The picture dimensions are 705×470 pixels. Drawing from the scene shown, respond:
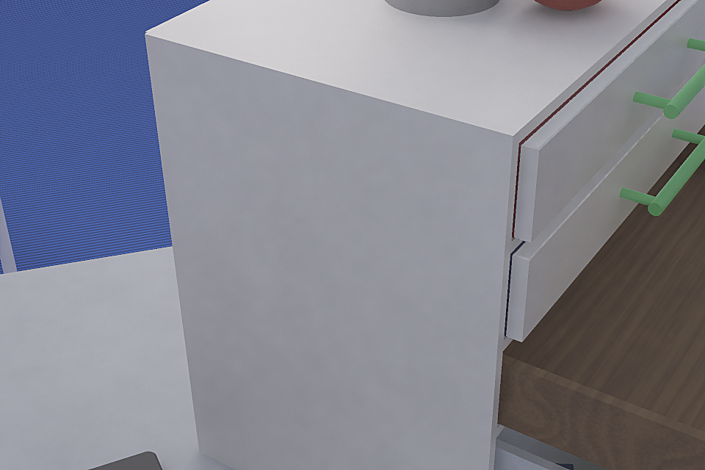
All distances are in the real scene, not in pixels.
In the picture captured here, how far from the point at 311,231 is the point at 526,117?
0.626ft

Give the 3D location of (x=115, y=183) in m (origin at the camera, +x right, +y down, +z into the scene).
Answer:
(-0.628, -0.135, 2.854)

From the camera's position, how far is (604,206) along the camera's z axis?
793mm

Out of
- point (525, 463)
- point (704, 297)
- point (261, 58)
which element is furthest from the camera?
point (704, 297)

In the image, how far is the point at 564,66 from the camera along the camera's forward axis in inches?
28.13

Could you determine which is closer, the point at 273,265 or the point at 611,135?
the point at 611,135

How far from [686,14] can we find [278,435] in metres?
0.473

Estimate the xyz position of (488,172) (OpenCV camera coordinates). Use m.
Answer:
(0.083, -0.038, 0.656)

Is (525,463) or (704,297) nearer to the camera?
(525,463)

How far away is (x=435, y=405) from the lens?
783 mm

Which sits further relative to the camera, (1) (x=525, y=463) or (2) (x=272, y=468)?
(2) (x=272, y=468)

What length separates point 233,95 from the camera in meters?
0.750

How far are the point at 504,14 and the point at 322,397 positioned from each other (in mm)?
328

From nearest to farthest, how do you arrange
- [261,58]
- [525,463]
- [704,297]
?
1. [261,58]
2. [525,463]
3. [704,297]

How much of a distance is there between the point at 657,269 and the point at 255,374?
0.356m

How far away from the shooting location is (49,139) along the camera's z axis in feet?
10.065

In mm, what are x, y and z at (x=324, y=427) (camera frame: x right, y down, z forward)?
(-22, 155, 871)

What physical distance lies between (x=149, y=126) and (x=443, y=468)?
8.054ft

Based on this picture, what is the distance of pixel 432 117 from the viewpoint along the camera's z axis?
2.167 ft

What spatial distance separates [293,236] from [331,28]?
0.502 ft

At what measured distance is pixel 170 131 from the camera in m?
0.806

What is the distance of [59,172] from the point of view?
9.541 ft

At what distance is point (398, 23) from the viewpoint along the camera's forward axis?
0.780 meters
